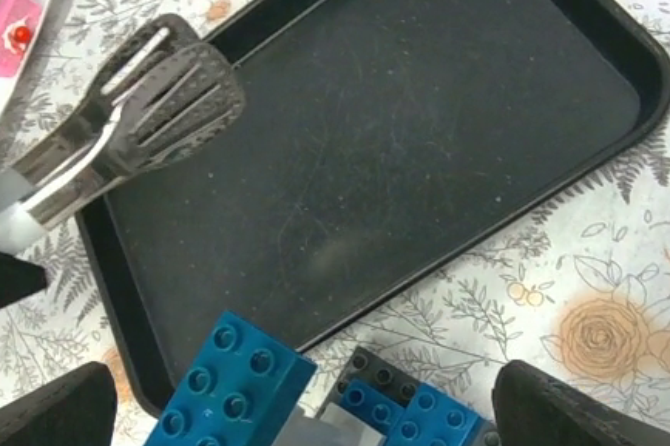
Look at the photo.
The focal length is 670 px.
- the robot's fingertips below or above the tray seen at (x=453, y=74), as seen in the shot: below
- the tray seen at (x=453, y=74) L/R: right
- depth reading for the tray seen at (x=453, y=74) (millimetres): 402
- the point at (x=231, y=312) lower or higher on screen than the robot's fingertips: higher
